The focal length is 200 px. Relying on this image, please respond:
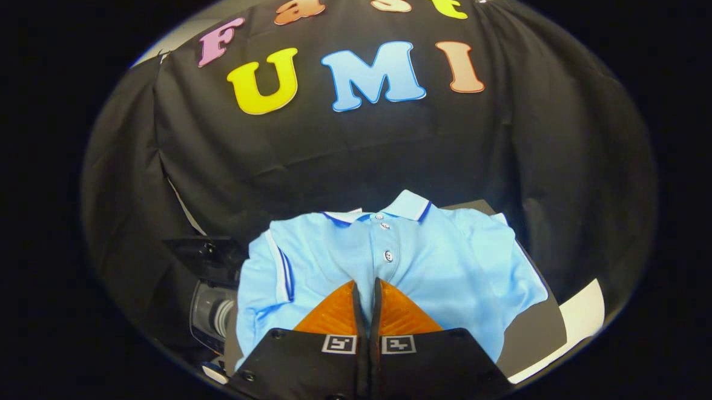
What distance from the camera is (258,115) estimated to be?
68.9cm

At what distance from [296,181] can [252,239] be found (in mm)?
471

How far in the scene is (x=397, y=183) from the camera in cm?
86.1

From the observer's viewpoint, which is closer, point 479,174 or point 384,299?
point 384,299

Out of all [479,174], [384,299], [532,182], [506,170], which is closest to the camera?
[384,299]

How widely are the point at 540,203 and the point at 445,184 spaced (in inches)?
17.96

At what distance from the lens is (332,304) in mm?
104

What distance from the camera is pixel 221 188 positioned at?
0.793 meters

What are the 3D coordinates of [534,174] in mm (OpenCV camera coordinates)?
(682, -121, 524)

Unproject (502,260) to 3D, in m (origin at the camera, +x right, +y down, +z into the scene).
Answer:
(0.158, 0.075, 0.163)

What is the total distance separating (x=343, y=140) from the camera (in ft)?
2.494

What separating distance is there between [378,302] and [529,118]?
0.838m

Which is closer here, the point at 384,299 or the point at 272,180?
the point at 384,299

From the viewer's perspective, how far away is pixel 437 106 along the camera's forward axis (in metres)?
0.638

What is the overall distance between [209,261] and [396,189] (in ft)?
2.580

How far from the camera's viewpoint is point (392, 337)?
6.5 cm

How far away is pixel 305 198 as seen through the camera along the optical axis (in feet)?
2.987
